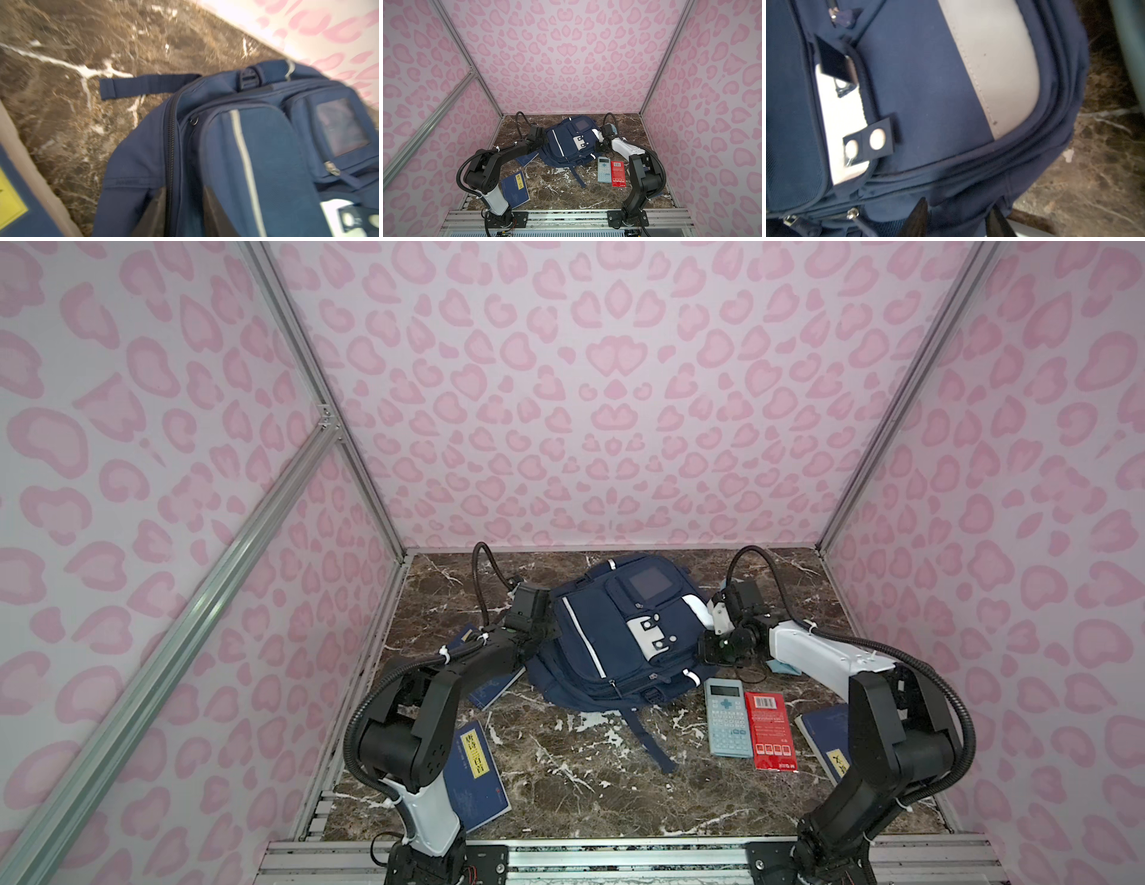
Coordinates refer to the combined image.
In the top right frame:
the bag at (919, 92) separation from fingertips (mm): 72
